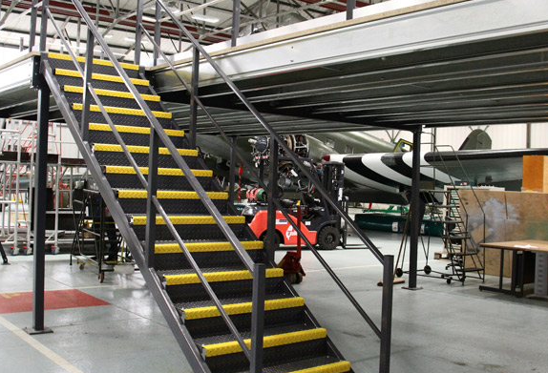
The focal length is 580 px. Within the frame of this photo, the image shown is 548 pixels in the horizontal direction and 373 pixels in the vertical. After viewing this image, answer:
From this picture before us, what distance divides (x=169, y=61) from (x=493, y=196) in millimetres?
7370

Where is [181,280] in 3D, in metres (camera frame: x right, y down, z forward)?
(-0.69, 0.71, 4.40)

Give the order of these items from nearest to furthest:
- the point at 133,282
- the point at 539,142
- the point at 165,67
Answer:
the point at 165,67, the point at 133,282, the point at 539,142

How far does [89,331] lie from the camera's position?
624cm

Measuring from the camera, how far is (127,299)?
802 cm

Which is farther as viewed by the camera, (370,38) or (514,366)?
(514,366)

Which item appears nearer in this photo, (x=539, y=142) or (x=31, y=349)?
(x=31, y=349)

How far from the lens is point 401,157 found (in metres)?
14.7

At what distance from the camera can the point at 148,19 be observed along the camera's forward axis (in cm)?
2218

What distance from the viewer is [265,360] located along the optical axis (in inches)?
161

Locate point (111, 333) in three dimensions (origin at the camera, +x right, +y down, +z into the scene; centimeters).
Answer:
(-171, 155, 619)

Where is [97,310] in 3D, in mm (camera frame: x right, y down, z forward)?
(-2167, 1530, 7252)

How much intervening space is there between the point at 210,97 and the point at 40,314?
2.99 m

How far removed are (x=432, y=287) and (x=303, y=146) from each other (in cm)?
475

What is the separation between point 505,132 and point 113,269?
1957cm

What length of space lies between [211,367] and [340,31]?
2669 millimetres

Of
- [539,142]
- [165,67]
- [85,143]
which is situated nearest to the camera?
[85,143]

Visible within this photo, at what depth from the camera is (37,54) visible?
596 centimetres

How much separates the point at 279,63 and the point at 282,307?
2101 millimetres

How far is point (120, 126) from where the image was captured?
573 centimetres

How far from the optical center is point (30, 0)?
20.6 m

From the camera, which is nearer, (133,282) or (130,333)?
(130,333)

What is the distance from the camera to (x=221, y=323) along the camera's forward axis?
4.27 metres
